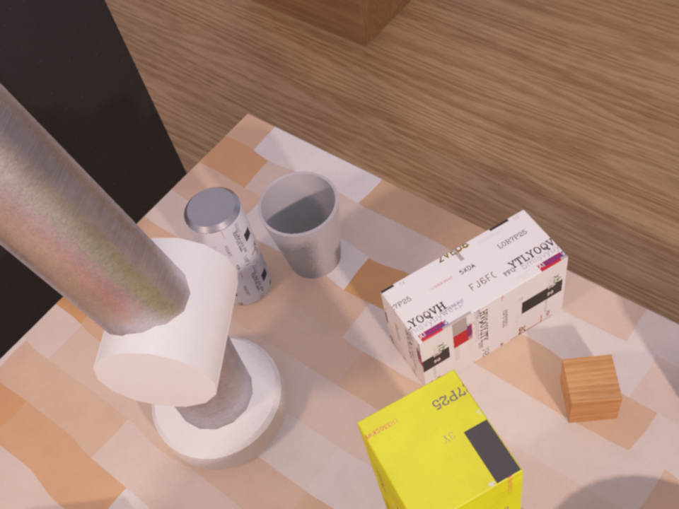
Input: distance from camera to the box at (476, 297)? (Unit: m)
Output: 0.712
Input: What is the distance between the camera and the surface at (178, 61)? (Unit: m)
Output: 2.231
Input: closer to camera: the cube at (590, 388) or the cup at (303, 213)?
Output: cube
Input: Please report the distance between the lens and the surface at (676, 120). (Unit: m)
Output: 1.857
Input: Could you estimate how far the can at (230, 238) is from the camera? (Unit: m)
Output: 0.762
